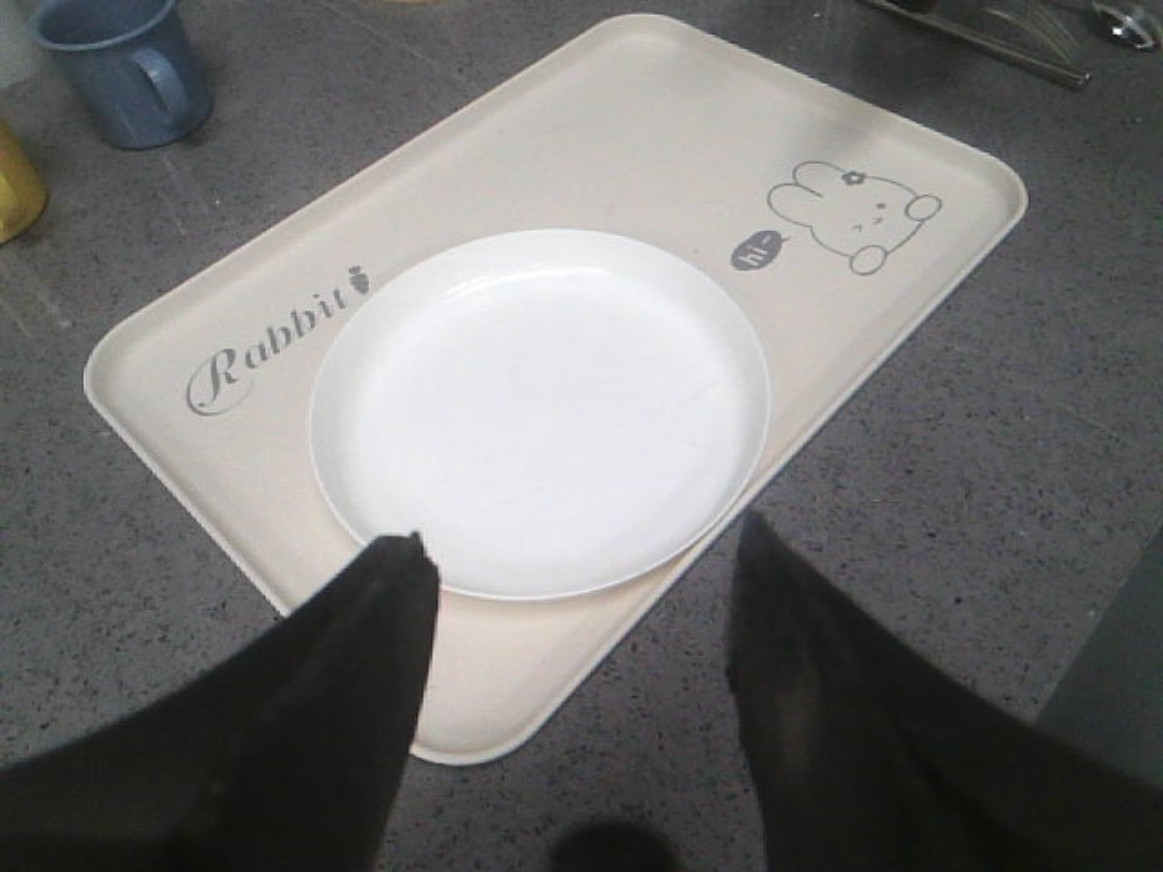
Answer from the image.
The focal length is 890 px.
Is the plate's width under 9 cm? no
I'd like the distance from the camera to the plate. Roughly is fine. Tell me briefly. The distance from the camera to the plate is 37 cm.
